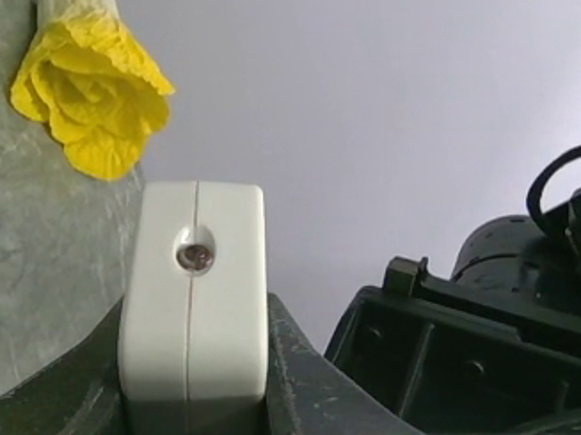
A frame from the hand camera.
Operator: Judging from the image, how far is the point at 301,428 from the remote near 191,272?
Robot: I'd say 2.8 cm.
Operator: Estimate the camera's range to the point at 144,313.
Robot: Somewhere near 9.0 cm.
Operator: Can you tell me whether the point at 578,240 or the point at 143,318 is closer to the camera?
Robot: The point at 143,318 is nearer the lens.
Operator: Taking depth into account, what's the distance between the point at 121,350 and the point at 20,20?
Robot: roughly 60.7 cm
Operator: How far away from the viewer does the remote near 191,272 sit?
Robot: Close to 9.4 cm.
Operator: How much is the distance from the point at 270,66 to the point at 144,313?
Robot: That's roughly 77.2 cm.
